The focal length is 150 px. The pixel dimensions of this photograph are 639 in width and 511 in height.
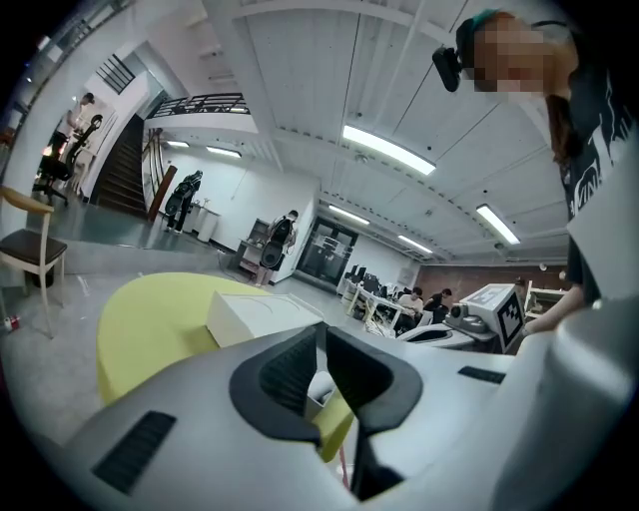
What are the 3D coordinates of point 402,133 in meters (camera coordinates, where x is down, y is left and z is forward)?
(-1.612, -1.099, 1.516)

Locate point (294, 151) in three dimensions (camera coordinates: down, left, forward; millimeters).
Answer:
(-2239, 547, 2845)

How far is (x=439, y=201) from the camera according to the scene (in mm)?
2266

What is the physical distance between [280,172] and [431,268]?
5.972 m

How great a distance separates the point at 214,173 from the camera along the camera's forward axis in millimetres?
3378

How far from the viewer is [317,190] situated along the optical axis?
3728mm

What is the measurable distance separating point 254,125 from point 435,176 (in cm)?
334.8

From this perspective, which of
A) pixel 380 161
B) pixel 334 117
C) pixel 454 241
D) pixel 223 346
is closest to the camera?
pixel 223 346

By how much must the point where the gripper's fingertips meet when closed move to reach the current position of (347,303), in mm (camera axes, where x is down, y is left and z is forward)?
(1409, -841, 4232)

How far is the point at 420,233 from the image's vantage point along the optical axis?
4078 mm

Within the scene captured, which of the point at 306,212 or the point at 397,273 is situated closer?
the point at 306,212

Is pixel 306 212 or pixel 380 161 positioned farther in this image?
pixel 306 212

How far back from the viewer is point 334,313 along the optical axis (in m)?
3.325

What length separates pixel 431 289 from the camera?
453.9 cm

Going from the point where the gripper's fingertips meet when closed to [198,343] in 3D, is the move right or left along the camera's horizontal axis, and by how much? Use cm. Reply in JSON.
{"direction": "left", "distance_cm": 22.2}

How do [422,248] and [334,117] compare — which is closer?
[334,117]

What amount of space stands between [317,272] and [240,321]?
436.3cm

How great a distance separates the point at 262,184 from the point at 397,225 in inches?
159.46

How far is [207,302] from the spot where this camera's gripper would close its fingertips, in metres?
0.396

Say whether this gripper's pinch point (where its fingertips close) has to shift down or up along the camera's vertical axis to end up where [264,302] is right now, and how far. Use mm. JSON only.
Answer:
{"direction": "down", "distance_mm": 61}

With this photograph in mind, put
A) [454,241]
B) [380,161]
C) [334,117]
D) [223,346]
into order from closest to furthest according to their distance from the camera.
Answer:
[223,346]
[334,117]
[380,161]
[454,241]

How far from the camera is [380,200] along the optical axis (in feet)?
11.302

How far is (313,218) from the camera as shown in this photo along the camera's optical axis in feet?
14.737

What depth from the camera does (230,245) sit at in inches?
131.20

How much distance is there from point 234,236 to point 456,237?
5.696 m

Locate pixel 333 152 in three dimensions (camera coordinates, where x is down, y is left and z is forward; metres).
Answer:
(-1.745, -0.244, 2.256)

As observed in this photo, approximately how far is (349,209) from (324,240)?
1.191 meters
